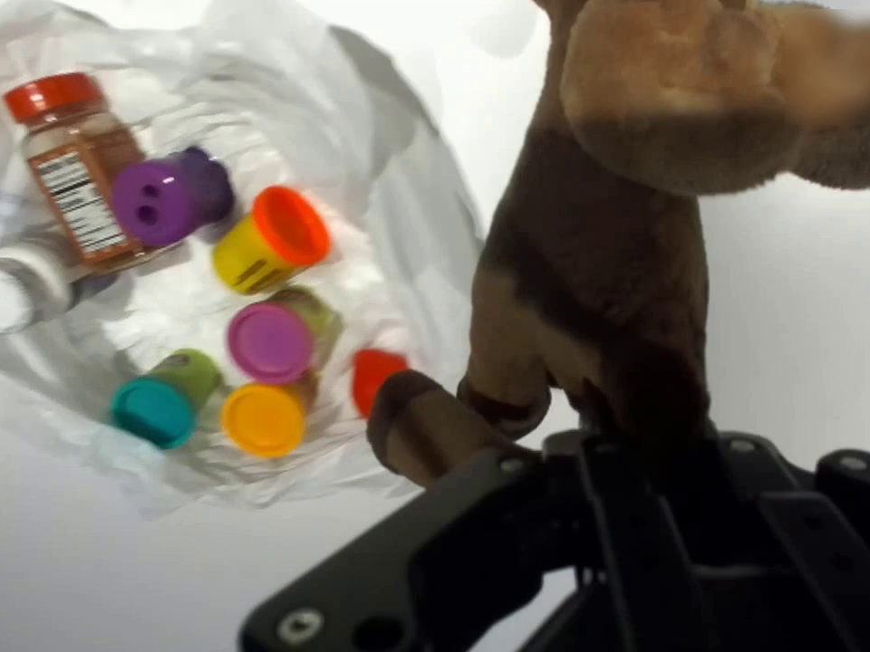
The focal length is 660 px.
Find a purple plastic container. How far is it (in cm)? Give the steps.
Pixel: (173, 196)
Endpoints: (116, 216), (228, 179)
Span in the image = √((228 - 116)² + (216 - 179)²) = 118 px
Real span ≈ 6.3 cm
Depth = focal length · real span / span in the image = 660 · 6.3 / 118 = 35.2 cm
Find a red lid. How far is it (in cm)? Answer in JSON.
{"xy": [56, 91], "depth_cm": 35.6}
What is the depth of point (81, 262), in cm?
39.0
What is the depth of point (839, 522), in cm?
9.8
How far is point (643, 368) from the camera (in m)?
0.132
